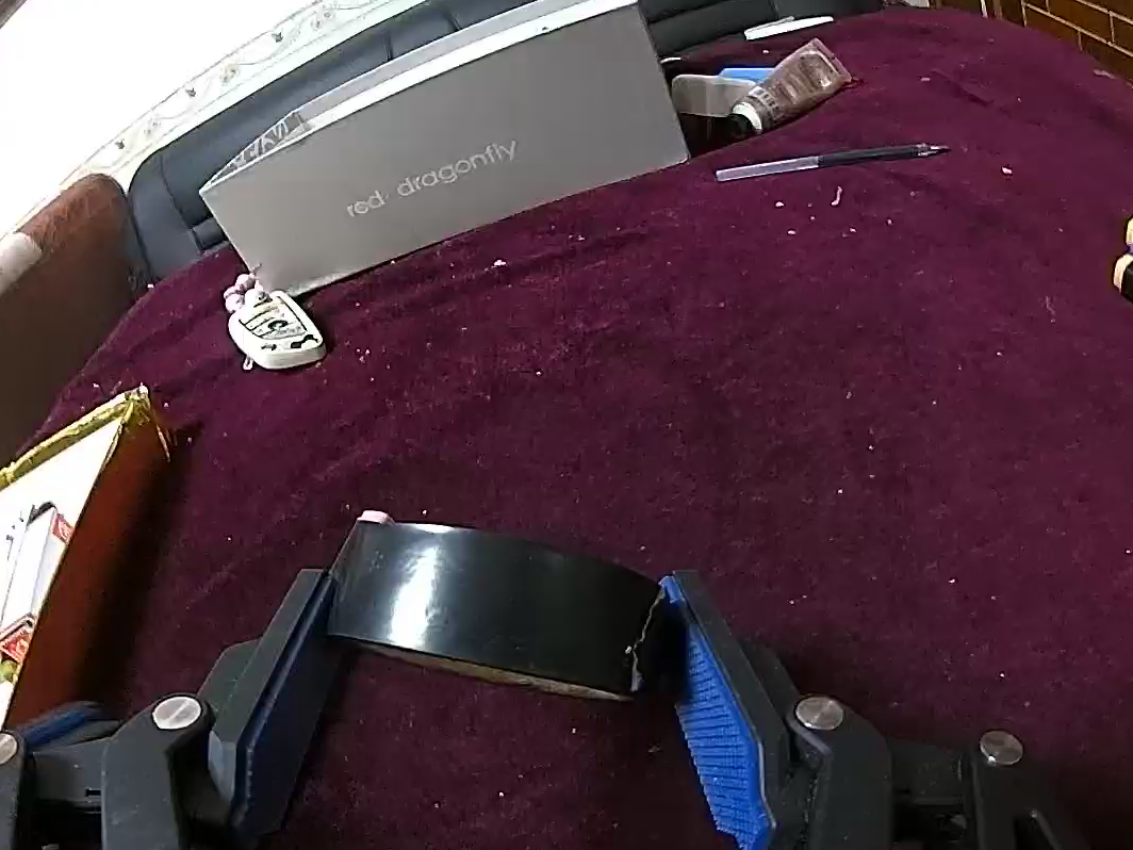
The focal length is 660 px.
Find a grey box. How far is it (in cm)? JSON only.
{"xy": [541, 102], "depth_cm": 32.3}
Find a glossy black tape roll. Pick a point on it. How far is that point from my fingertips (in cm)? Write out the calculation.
Where the fingertips would meet: at (499, 601), depth ~ 12.9 cm
Glossy black tape roll: at (476, 603), depth ~ 8.9 cm
Ahead = object depth - fingertip depth = 8.9 - 12.9 = -4.0 cm
Right of the fingertips ~ -0.4 cm
Down from the fingertips ~ -1.1 cm
Straight-line distance = sqrt(ahead**2 + right**2 + down**2) = sqrt((-4.0)**2 + (-0.4)**2 + (-1.1)**2) = 4.2 cm
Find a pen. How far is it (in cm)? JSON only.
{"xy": [890, 150], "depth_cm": 26.8}
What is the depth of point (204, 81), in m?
1.458
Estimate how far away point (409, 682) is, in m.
0.182
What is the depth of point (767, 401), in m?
0.201
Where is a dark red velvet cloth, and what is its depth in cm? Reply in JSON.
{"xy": [932, 463], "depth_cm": 15.6}
